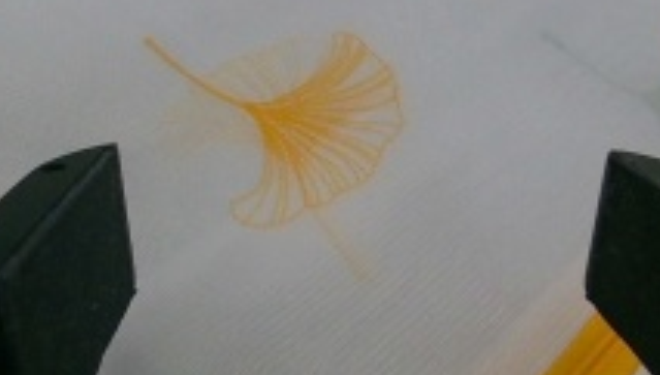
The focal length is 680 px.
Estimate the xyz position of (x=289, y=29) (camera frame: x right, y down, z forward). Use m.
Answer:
(-0.010, -0.038, 0.163)

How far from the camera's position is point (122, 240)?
0.308ft

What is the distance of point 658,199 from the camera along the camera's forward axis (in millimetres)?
90

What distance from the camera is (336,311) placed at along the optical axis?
13.0cm

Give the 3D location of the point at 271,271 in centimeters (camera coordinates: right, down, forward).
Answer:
(-1.2, 1.7, 13.2)

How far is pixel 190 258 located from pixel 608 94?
110 mm

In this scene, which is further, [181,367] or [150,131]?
[150,131]

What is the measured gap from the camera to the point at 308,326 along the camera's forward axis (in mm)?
128

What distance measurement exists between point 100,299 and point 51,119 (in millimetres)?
68

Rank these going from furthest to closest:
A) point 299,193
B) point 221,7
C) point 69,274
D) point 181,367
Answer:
point 221,7 → point 299,193 → point 181,367 → point 69,274

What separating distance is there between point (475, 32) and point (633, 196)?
0.086 metres

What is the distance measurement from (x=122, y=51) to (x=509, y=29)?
0.315 ft

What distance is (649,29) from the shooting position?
0.182 m

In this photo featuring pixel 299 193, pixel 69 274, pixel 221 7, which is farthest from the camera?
pixel 221 7

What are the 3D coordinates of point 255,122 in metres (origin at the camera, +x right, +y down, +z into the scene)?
(-0.017, -0.014, 0.149)

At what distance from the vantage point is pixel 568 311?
0.452 ft

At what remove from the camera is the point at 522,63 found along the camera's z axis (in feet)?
0.554

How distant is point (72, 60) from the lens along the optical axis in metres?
0.149

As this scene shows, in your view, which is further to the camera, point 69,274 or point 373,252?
point 373,252

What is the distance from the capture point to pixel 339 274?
134 mm

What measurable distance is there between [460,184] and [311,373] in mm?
54

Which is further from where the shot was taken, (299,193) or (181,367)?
(299,193)

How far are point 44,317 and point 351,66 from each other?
0.343ft
